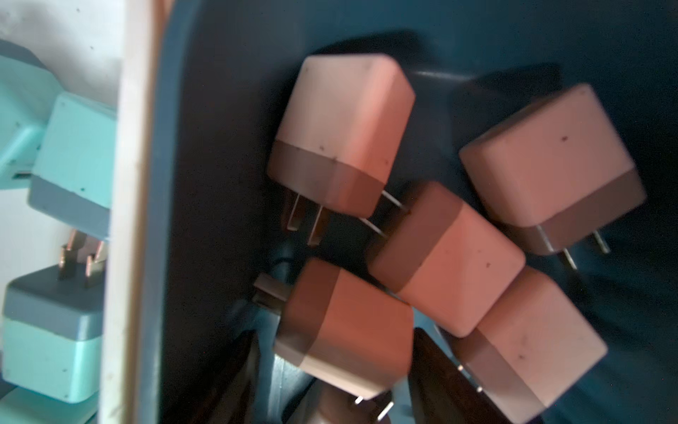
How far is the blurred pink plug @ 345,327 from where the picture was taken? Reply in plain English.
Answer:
It's 0.07m away.
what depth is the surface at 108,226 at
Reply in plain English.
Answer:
0.09m from the camera.
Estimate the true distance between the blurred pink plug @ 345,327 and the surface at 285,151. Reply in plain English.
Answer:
Approximately 0.06m.
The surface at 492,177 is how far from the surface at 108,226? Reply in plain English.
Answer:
It comes to 0.15m.
